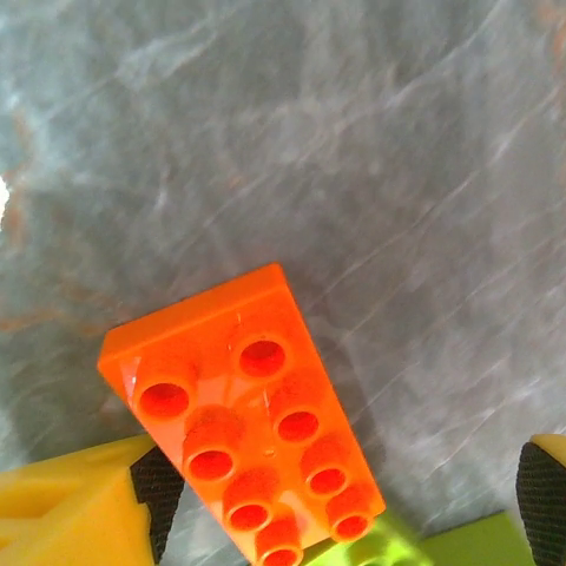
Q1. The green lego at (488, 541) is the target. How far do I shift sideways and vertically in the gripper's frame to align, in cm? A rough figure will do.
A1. Shift 4 cm right and 5 cm down.

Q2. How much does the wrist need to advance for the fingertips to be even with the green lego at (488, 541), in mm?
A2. Roughly 14 mm.

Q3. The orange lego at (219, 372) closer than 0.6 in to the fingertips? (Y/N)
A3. N

